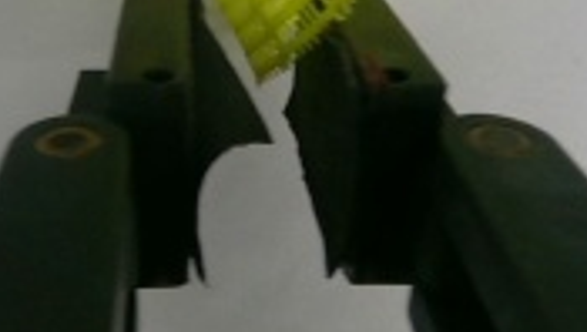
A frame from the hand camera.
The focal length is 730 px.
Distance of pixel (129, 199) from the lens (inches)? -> Roughly 2.8 inches
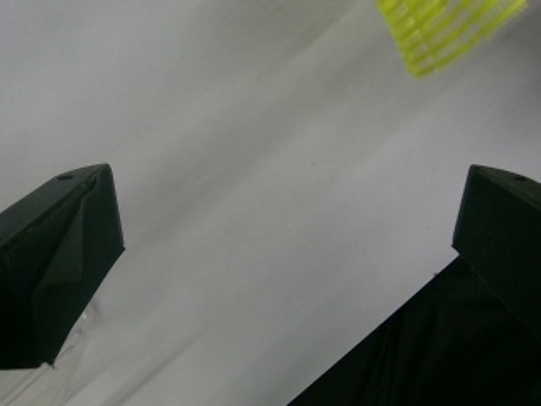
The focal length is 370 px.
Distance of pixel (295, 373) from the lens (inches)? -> Roughly 8.1 inches
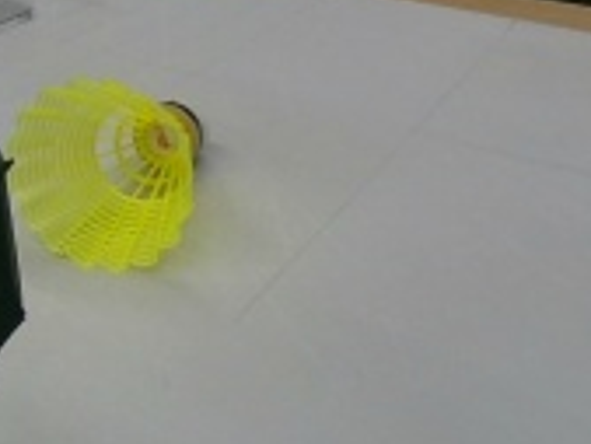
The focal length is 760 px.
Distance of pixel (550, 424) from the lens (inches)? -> Roughly 7.9 inches
